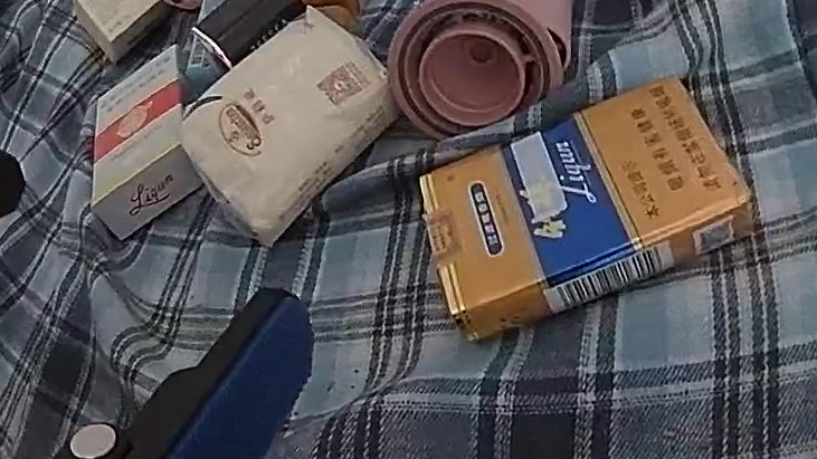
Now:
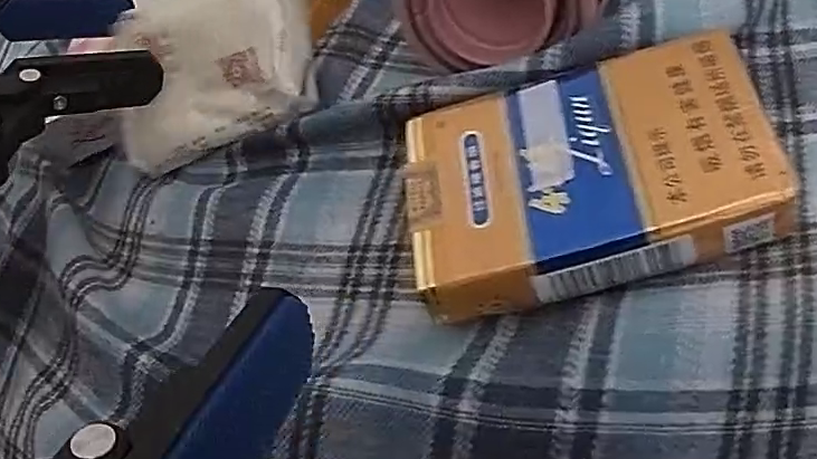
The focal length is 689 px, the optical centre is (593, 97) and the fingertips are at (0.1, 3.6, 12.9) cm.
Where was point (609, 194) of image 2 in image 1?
[598, 217]
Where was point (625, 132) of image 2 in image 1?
[604, 167]
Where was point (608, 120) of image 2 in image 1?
[588, 158]
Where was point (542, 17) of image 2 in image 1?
[517, 82]
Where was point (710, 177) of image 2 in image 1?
[677, 193]
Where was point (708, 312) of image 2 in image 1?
[689, 300]
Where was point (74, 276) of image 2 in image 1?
[124, 350]
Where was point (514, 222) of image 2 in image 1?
[524, 249]
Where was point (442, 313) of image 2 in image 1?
[471, 331]
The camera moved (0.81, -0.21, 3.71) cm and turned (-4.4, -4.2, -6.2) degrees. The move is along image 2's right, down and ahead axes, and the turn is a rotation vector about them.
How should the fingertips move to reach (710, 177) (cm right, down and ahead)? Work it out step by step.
In image 1: (677, 193)
Lens distortion: small
Without the rotation = (677, 193) rotated by (4.4, 4.2, 6.2) degrees = (720, 152)
Shift in y = 152 - 177 = -25 px
Pixels from centre = 152 - 97 = 55 px
Depth = (focal length × move down - pixels from centre × move ahead) / shift = (689 × (-0.21) - 55 × 3.71) / (-25) = (-144.69 - 204.05) / (-25) = -348.74 / (-25) = 13.9 cm
Right of the camera = (x - centre x) × depth / focal length = (710 - 593) × 13.9 / 689 = 2.4 cm
Down from the camera = (y - centre y) × depth / focal length = (177 - 97) × 13.9 / 689 = 1.6 cm
From the fingertips = (right, down, depth) - fingertips = (2.4, 1.6, 13.9) - (0.1, 3.6, 12.9) = (2.3, -2.0, 1.0) cm
Is that point where the fingertips would close? no
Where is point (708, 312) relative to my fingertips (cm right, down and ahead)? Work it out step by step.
In image 1: (689, 300)
Lens distortion: small
Without the rotation = (689, 300) rotated by (4.4, 4.2, 6.2) degrees = (719, 257)
Shift in y = 257 - 312 = -55 px
Pixels from centre = 257 - 97 = 160 px
Depth = (focal length × move down - pixels from centre × move ahead) / shift = (689 × (-0.21) - 160 × 3.71) / (-55) = (-144.69 - 593.6) / (-55) = -738.29 / (-55) = 13.4 cm
Right of the camera ≈ 2.3 cm
Down from the camera ≈ 4.4 cm
From the fingertips = (right, down, depth) - fingertips = (2.3, 4.4, 13.4) - (0.1, 3.6, 12.9) = (2.2, 0.8, 0.5) cm
Is that point where the fingertips would close? maybe
